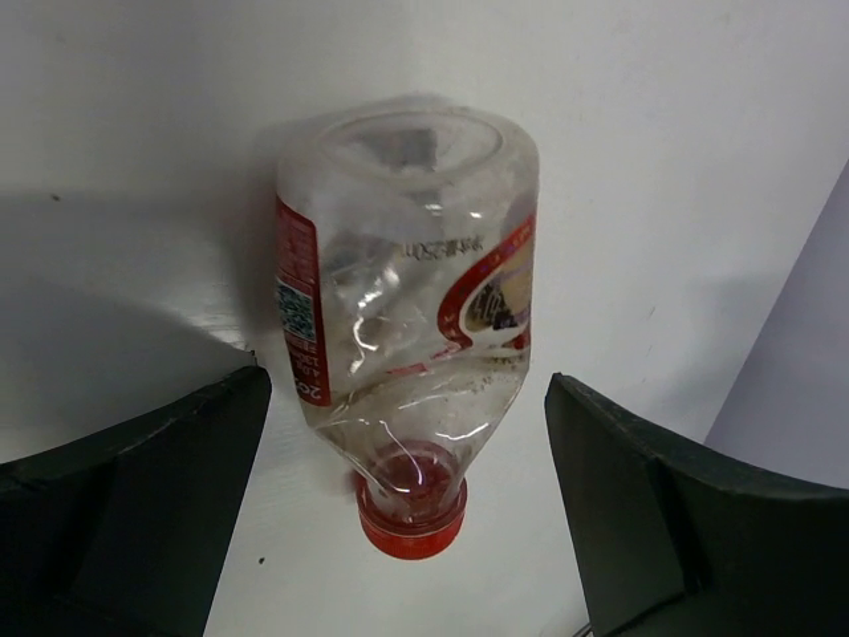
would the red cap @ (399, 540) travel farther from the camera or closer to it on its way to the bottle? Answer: Closer.
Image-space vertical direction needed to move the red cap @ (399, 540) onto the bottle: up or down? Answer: Up.
